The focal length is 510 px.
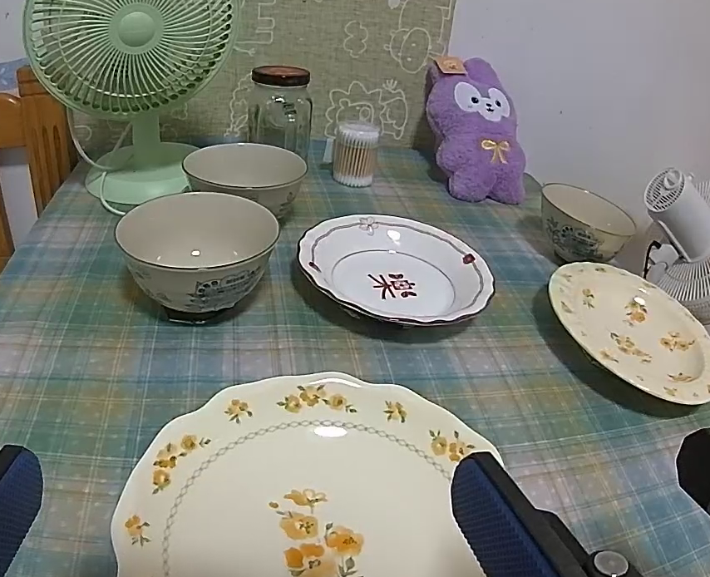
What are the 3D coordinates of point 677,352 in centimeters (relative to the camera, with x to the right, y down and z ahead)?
(33.2, 6.0, 44.0)

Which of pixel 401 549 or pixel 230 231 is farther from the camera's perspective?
pixel 230 231

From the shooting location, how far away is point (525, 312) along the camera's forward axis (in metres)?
0.471

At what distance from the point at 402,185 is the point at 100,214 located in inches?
15.34

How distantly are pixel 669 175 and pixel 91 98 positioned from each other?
2.860 feet

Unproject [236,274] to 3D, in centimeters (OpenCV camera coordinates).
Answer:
(-8.0, -0.9, 34.2)

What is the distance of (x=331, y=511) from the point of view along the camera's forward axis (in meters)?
0.263

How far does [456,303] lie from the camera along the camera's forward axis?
0.443m

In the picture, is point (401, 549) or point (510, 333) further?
point (510, 333)

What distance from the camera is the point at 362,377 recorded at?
0.365 meters

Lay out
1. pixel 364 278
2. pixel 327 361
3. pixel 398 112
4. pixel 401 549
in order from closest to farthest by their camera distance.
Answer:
pixel 401 549 < pixel 327 361 < pixel 364 278 < pixel 398 112

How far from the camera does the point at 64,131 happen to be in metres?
0.617

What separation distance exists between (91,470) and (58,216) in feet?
1.143

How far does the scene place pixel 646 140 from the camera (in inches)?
33.55

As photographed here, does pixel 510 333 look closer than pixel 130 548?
No

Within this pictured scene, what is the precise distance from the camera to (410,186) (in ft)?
2.228

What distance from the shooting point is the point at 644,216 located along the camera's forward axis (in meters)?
0.952

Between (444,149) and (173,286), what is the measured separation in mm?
465

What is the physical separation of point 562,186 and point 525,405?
13.16 inches

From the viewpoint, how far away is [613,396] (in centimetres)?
39.1

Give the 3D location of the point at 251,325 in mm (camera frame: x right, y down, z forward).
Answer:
(-81, 29, 395)

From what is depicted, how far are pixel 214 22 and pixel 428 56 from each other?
0.372 meters

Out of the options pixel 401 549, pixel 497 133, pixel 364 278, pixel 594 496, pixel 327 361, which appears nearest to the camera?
pixel 401 549
